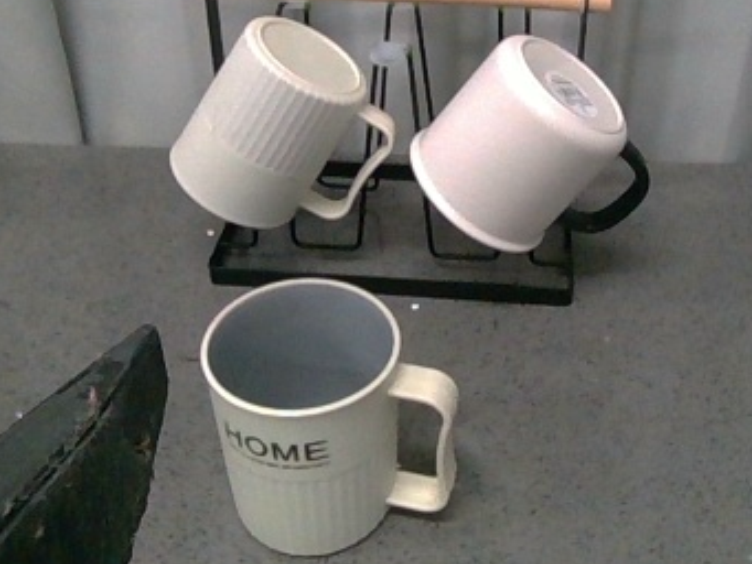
> How far is the cup from where the picture was taken?
34.7 centimetres from the camera.
> What's the minimum gripper opening that fits around the cup?
9.9 centimetres wide.
> How far from the camera would you say the rack is?
57.9 centimetres, roughly.
